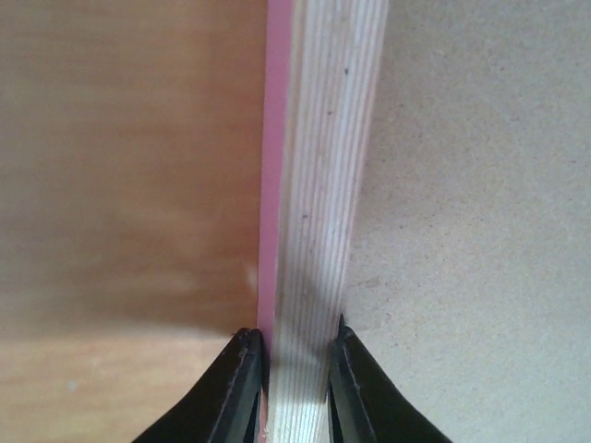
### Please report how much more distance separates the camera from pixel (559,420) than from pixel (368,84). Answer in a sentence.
The camera's distance to pixel (559,420) is greater than its distance to pixel (368,84) by 96 mm.

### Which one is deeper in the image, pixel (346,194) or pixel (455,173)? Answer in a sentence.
Between pixel (346,194) and pixel (455,173), the one that lies farther from the camera is pixel (455,173).

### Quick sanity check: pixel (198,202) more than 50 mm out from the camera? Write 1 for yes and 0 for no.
1

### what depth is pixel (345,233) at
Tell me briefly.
The image puts pixel (345,233) at a depth of 72 mm.

